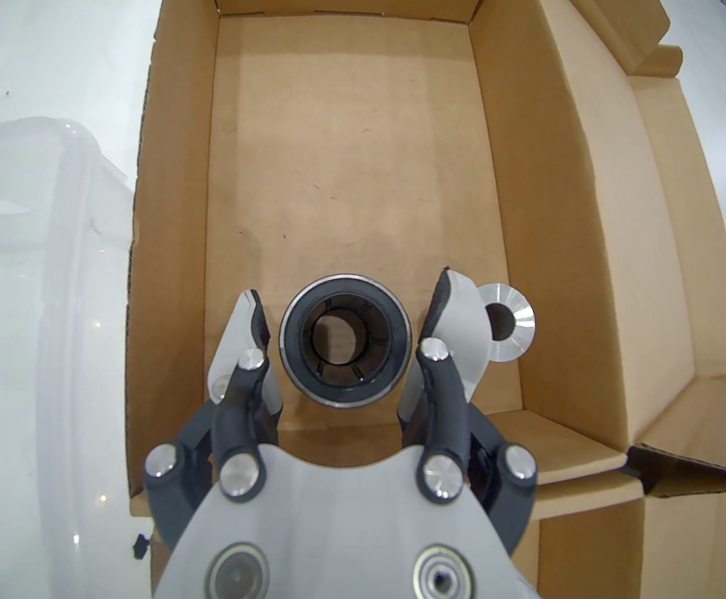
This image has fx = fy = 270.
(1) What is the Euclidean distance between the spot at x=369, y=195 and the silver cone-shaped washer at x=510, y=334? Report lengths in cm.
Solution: 12.3 cm
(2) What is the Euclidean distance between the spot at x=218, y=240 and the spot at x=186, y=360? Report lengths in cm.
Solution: 7.7 cm
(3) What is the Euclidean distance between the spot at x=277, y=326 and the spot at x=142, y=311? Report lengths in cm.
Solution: 7.4 cm
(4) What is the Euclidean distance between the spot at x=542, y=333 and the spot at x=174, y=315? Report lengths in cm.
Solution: 20.6 cm
